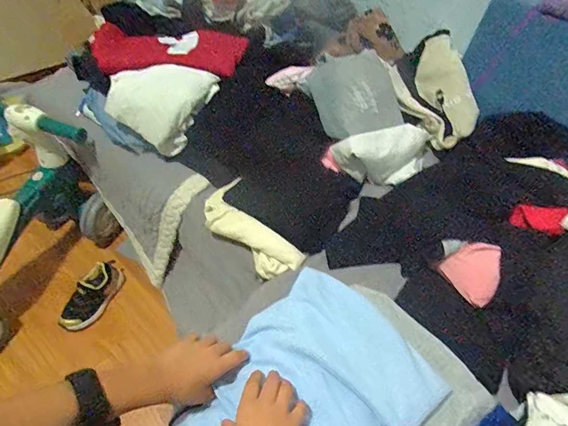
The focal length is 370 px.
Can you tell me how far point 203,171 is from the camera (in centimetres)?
78.9

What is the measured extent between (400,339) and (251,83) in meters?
0.603

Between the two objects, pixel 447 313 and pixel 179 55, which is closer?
pixel 447 313

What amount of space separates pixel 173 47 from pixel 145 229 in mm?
427

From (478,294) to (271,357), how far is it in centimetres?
32.3

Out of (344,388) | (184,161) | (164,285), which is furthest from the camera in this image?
(164,285)

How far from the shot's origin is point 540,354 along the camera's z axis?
0.520m

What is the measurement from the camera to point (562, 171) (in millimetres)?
624

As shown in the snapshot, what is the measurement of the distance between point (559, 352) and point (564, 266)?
0.126m

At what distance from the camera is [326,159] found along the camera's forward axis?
74.4 centimetres

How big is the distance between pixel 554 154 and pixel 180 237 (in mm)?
774

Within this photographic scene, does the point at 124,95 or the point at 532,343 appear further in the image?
the point at 124,95

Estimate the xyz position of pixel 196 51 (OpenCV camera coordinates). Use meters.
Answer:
(-0.194, -0.361, 0.821)

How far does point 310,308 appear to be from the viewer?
0.533 m

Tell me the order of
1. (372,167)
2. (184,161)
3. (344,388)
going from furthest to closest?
(184,161), (372,167), (344,388)

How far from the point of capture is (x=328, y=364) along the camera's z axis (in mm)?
468

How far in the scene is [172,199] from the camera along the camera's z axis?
77.2cm

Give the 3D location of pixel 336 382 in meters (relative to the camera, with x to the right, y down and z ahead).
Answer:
(0.065, 0.208, 0.449)

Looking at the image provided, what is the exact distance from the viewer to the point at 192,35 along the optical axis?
83.5cm

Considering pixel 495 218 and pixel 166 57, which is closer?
pixel 495 218

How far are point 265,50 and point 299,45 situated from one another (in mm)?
95

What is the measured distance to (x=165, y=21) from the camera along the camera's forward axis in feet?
3.148

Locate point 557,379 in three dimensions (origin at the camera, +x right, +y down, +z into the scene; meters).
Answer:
(0.370, 0.226, 0.499)
